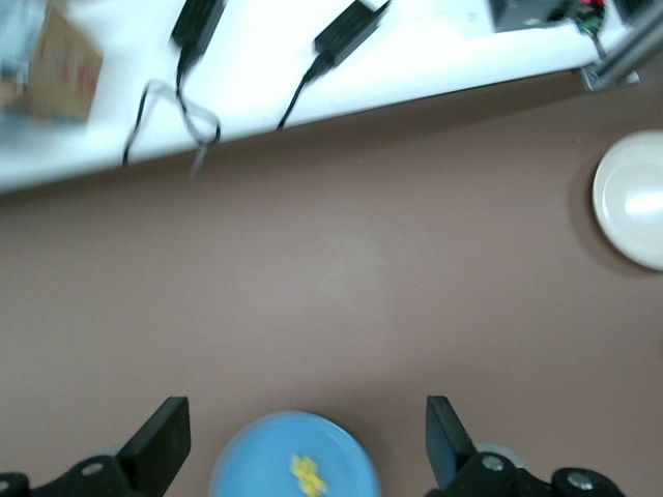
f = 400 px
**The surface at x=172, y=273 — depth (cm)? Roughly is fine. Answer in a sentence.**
The estimated depth of the surface at x=172, y=273 from the camera is 55 centimeters.

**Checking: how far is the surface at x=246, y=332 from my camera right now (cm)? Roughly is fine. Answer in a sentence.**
From the lens, the surface at x=246, y=332 is about 54 centimeters away.

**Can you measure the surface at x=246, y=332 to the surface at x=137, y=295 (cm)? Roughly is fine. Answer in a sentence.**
In the real scene, the surface at x=246, y=332 and the surface at x=137, y=295 are separated by 16 centimeters, point to point.

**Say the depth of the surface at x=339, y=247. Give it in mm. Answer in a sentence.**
Along the camera's viewing axis, the surface at x=339, y=247 is 562 millimeters out.

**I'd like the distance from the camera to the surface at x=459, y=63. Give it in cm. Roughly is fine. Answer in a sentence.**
The camera is separated from the surface at x=459, y=63 by 54 centimeters.

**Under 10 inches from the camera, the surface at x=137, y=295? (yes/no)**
no

